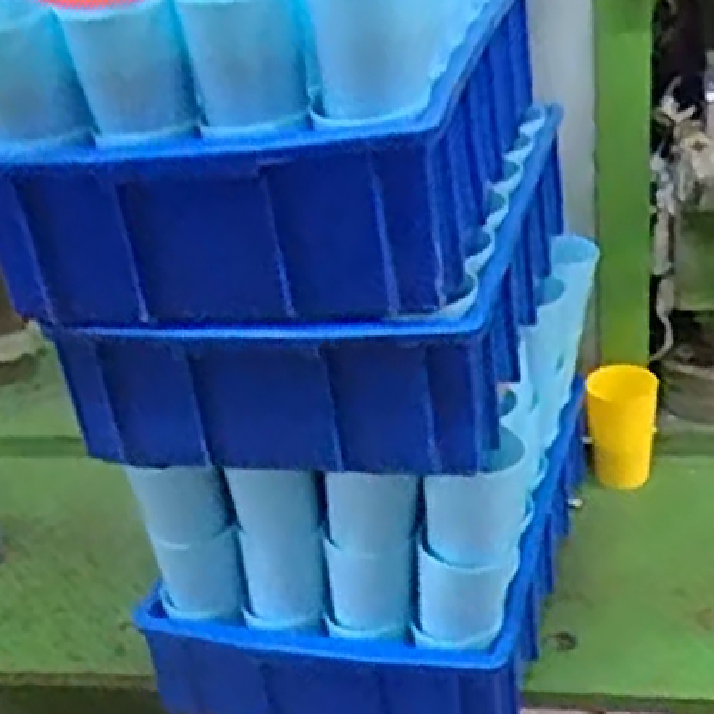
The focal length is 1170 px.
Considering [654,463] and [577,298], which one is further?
[654,463]

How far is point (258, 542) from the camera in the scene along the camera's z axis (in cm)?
76.8

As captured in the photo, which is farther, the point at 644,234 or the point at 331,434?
the point at 644,234

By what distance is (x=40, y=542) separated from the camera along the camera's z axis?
106.8 cm

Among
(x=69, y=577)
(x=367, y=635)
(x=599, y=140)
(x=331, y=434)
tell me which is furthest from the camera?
(x=69, y=577)

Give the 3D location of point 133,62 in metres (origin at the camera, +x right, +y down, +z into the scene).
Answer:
(-0.117, -0.153, 0.627)

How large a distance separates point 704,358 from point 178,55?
2.077ft

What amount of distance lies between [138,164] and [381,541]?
280mm

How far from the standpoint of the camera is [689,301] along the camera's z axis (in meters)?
0.99

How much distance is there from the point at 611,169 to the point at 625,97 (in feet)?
0.20

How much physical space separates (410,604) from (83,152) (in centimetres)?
34.9

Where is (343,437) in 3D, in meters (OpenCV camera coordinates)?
(-0.008, 0.048, 0.692)

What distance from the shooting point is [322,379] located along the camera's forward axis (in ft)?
2.21

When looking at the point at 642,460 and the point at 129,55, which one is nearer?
the point at 129,55

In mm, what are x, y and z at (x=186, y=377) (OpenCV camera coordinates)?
(-100, 13, 688)

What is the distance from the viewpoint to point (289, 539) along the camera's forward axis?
76.1 centimetres

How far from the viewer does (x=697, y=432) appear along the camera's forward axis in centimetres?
106.8

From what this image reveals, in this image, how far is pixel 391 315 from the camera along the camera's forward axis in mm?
634

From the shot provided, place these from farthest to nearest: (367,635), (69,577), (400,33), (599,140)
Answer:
1. (69,577)
2. (599,140)
3. (367,635)
4. (400,33)

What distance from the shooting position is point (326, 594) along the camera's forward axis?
2.537 ft

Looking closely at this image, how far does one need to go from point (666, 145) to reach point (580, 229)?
0.523 feet

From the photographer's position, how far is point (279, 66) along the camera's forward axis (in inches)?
23.65

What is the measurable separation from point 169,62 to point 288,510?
28.8 centimetres
